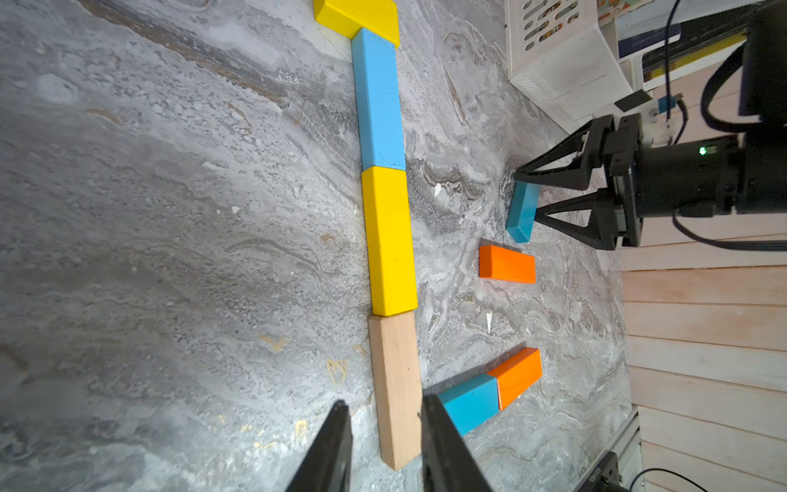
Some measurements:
- Which is closer to the camera if you compare the blue block at pixel x=375, y=79 and the orange block at pixel x=517, y=373?
- the blue block
- I'm curious how wide the blue block at pixel x=375, y=79 is. (in millimeters)
- 30 millimeters
- Please estimate the real-world length of the blue block at pixel x=375, y=79, taking its longest visible dimension. (in millimeters)
- 85 millimeters
